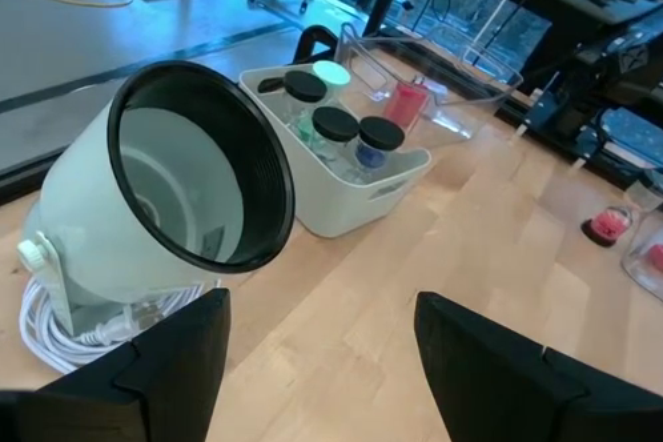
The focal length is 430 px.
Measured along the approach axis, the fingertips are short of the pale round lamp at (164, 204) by 18.8 cm.
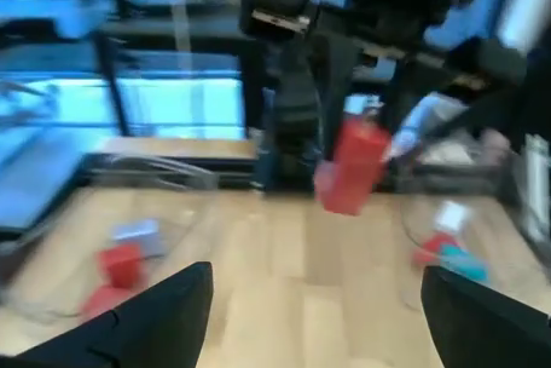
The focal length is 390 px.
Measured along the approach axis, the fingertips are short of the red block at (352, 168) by 15.5 cm.
